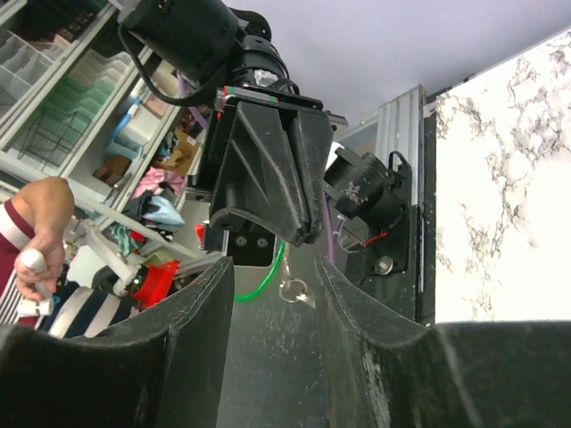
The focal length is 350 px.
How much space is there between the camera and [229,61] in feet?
0.82

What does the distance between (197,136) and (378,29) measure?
207.0cm

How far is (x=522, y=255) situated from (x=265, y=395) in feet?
1.41

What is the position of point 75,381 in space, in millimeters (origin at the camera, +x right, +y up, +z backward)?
(-26, -20, -43)

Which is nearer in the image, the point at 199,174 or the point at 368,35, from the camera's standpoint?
the point at 199,174

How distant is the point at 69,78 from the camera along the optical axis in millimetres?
2028

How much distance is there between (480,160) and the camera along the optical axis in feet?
1.62

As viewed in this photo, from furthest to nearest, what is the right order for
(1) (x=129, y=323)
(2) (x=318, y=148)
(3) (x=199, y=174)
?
(3) (x=199, y=174)
(2) (x=318, y=148)
(1) (x=129, y=323)

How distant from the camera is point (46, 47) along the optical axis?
1.88 m

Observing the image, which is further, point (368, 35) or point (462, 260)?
point (368, 35)

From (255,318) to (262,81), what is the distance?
54.4cm

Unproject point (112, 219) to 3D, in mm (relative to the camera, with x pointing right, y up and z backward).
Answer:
(-971, -22, -1933)

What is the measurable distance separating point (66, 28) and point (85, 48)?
125 mm

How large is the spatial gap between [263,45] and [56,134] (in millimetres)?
2084

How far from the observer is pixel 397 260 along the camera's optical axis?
1.656 feet

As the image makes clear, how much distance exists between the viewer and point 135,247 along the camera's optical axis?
6.913ft

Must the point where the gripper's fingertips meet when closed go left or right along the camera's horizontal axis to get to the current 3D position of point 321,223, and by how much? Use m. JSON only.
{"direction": "right", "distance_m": 0.020}

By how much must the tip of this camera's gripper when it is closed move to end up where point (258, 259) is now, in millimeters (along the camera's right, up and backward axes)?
(-18, -17, -141)

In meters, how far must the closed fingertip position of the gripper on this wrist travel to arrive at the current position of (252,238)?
0.14

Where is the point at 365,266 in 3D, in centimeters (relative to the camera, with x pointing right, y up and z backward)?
(12.1, -7.8, -54.7)

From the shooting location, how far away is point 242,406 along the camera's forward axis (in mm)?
595

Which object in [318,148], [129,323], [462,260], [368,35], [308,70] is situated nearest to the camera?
[129,323]

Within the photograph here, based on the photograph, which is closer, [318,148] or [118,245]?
[318,148]

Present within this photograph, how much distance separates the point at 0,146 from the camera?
1.64 metres

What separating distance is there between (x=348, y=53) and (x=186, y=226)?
1754 millimetres

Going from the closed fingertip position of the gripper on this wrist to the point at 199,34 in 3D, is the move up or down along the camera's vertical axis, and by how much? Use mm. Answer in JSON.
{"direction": "up", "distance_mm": 137}

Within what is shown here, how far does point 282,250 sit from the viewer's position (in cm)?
72.5
